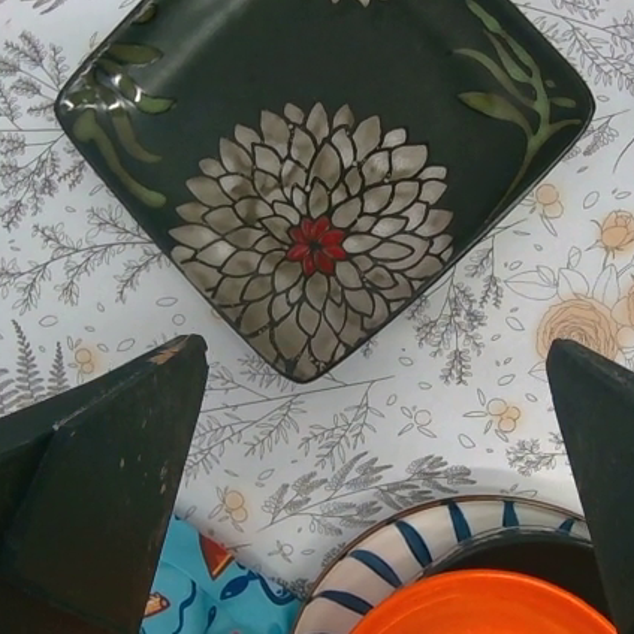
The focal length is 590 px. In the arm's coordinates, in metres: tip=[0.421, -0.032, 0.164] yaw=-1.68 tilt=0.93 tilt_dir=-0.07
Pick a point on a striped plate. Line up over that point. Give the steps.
Striped plate: at (388, 558)
Spot straight below the gripper: (398, 332)
Offset right in the picture ≈ -0.004 m
Offset up in the picture ≈ -0.109 m
Picture right, in the arm's axes = (cos(yaw), sin(yaw)) = (cos(-1.68), sin(-1.68)) = (-0.109, -0.994)
Picture up, in the arm's axes = (-sin(yaw), cos(yaw)) = (0.994, -0.109)
Move = offset right × picture right + offset up × picture up = -0.004 × (-0.109, -0.994) + (-0.109) × (0.994, -0.109) = (-0.108, 0.016) m
New position = tip + move = (0.421, -0.032) + (-0.108, 0.016) = (0.313, -0.016) m
Distance to move = √((-0.108)² + 0.016²) = 0.109 m
Lined up to begin with (within 0.02 m)? 0.109 ≥ 0.02, so no
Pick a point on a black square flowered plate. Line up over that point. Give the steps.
Black square flowered plate: at (322, 109)
Spot straight below the gripper: (398, 332)
Offset right in the picture ≈ -0.037 m
Offset up in the picture ≈ 0.110 m
Picture right, in the arm's axes = (cos(yaw), sin(yaw)) = (cos(-1.68), sin(-1.68)) = (-0.109, -0.994)
Picture up, in the arm's axes = (-sin(yaw), cos(yaw)) = (0.994, -0.109)
Move = offset right × picture right + offset up × picture up = -0.037 × (-0.109, -0.994) + 0.110 × (0.994, -0.109) = (0.113, 0.025) m
New position = tip + move = (0.421, -0.032) + (0.113, 0.025) = (0.534, -0.007) m
Distance to move = √(0.113² + 0.025²) = 0.116 m
Lined up to begin with (within 0.02 m)? 0.116 ≥ 0.02, so no
